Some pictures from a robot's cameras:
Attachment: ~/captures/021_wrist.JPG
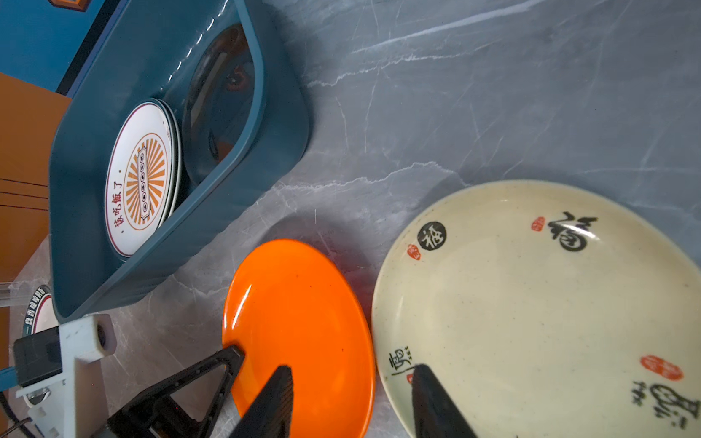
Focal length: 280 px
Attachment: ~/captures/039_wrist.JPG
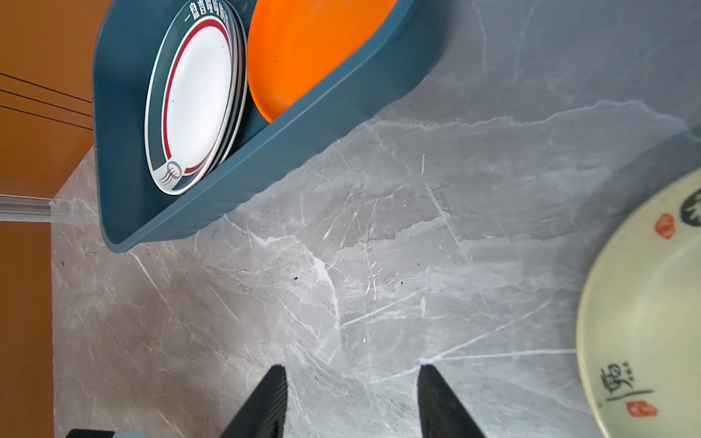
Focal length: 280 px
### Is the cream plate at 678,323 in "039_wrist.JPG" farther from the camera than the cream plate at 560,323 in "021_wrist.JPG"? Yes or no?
no

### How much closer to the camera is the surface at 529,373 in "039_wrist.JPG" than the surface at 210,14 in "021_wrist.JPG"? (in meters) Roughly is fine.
0.16 m

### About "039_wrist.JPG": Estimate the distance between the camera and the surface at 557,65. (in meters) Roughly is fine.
0.14 m

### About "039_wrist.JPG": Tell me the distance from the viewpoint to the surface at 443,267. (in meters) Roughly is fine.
0.17 m

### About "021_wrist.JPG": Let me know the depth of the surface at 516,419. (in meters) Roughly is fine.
0.15 m

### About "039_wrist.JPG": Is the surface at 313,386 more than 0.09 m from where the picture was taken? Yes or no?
yes

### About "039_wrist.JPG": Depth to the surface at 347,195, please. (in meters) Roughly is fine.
0.21 m

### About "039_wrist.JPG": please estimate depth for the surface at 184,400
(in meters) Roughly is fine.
0.31 m

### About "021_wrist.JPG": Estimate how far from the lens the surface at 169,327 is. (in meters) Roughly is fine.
0.32 m

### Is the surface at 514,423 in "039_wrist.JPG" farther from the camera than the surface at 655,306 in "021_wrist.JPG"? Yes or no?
yes

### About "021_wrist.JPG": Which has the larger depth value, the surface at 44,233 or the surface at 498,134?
the surface at 44,233

